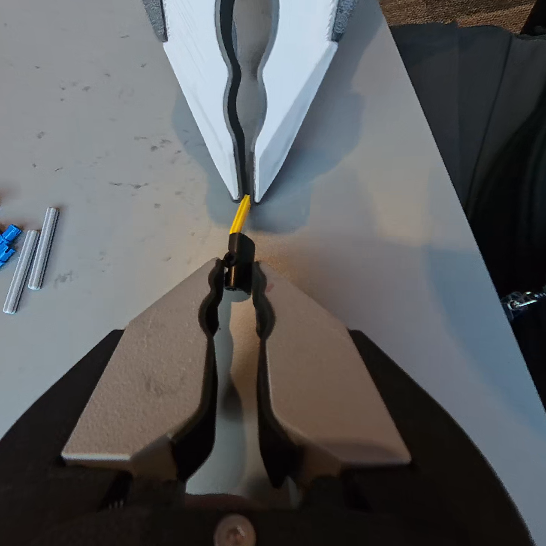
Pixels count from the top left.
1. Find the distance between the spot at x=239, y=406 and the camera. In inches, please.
It's roughly 5.4in from the lens.
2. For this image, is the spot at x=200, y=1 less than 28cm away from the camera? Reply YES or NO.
YES
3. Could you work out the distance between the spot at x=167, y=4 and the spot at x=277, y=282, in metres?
That's roughly 0.104m.
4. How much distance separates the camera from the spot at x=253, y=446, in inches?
It's roughly 5.3in from the lens.
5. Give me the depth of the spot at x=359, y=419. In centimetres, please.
Around 7.2cm.
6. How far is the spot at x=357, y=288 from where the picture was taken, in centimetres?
15.6cm or so.
